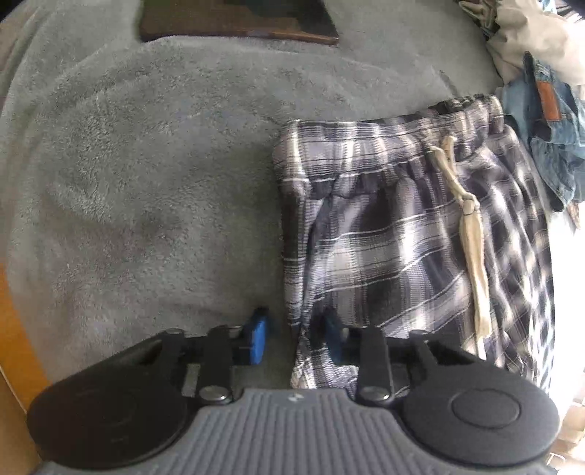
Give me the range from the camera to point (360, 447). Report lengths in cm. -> 4.3 centimetres
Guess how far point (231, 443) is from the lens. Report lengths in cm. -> 4.4 centimetres
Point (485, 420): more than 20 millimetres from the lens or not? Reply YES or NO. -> YES
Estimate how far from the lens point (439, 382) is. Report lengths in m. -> 0.060 metres
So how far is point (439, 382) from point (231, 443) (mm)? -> 54 millimetres
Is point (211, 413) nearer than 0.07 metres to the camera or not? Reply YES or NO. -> YES
